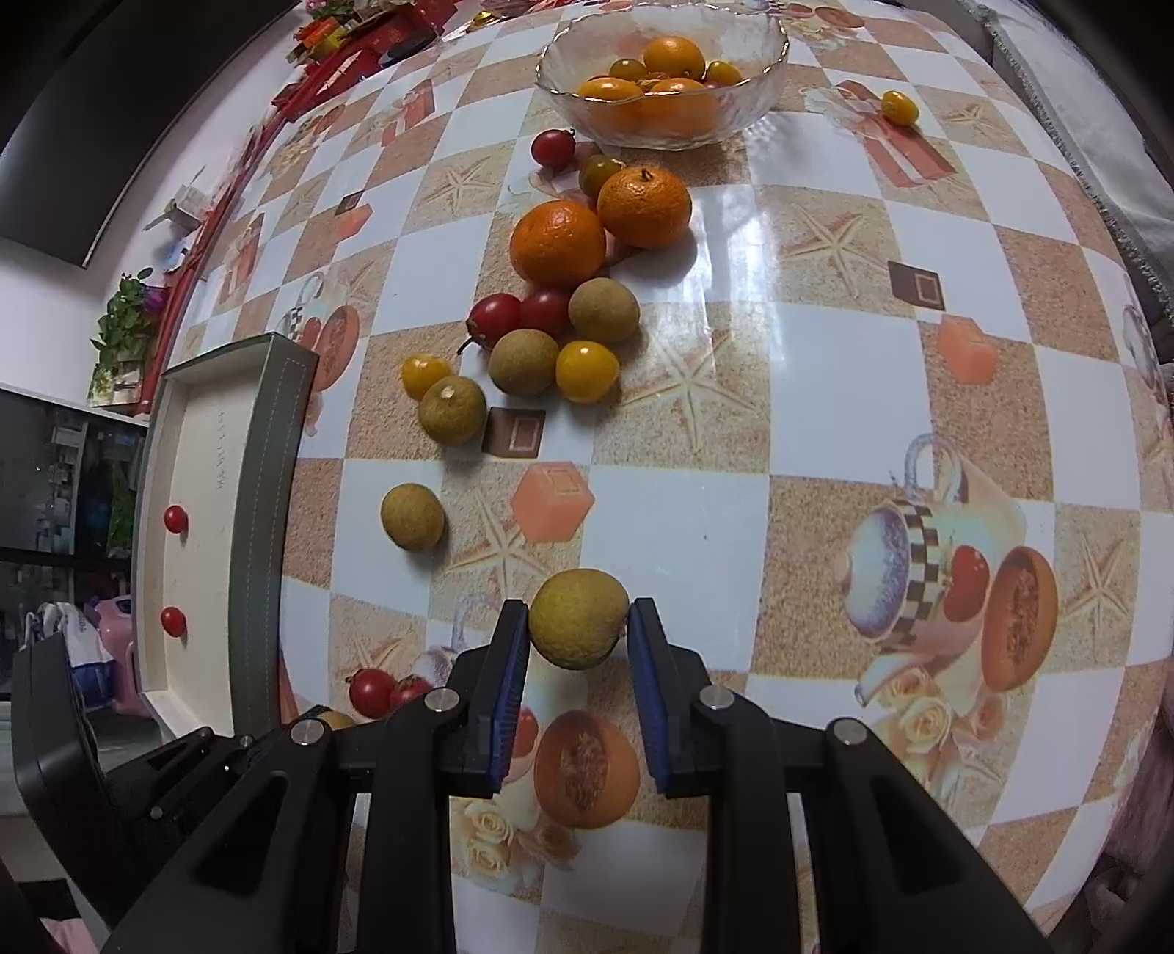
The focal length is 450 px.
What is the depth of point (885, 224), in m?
0.132
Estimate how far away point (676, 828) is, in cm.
13.3
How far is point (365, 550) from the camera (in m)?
0.192
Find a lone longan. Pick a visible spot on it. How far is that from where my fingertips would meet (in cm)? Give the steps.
Where the fingertips would meet: pixel (580, 626), depth ≈ 12.9 cm
Lone longan: pixel (412, 515), depth ≈ 16.1 cm
Forward = object depth - fingertip depth = 16.1 - 12.9 = 3.2 cm
Right of the fingertips ≈ -6.2 cm
Down from the fingertips ≈ -3.1 cm
Total distance = sqrt(forward^2 + right^2 + down^2) = sqrt(3.2^2 + (-6.2)^2 + (-3.1)^2) = 7.6 cm
